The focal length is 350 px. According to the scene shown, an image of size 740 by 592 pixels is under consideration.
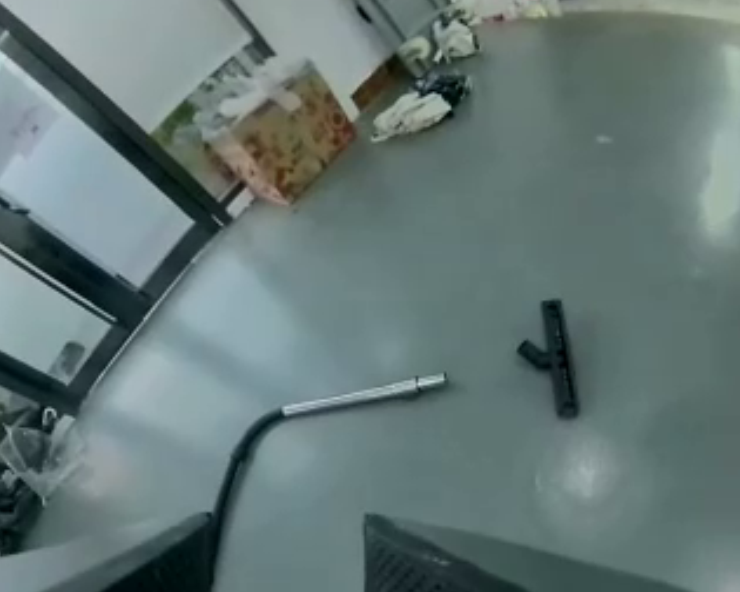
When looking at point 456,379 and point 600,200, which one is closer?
point 456,379

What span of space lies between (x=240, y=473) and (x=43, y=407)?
1.749 m

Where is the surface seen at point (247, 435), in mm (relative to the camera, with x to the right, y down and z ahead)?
(-369, 432, 993)

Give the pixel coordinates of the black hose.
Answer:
(214,536)

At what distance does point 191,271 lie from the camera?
1.959 m

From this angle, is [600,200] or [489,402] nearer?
[489,402]

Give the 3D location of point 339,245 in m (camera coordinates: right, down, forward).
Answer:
(-0.117, -0.201, 1.414)

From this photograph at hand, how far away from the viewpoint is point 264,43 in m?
1.850

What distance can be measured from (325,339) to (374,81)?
5.914ft

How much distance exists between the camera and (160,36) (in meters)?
1.509

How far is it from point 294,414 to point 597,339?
81.7cm

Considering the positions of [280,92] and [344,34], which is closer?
[280,92]

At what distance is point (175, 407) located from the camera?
1.271 m

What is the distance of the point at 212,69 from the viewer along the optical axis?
175.7 centimetres

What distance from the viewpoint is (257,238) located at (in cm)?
178.7

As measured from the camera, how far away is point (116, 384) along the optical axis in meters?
1.637

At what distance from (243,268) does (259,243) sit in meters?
0.168

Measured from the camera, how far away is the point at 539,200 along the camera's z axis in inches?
43.28
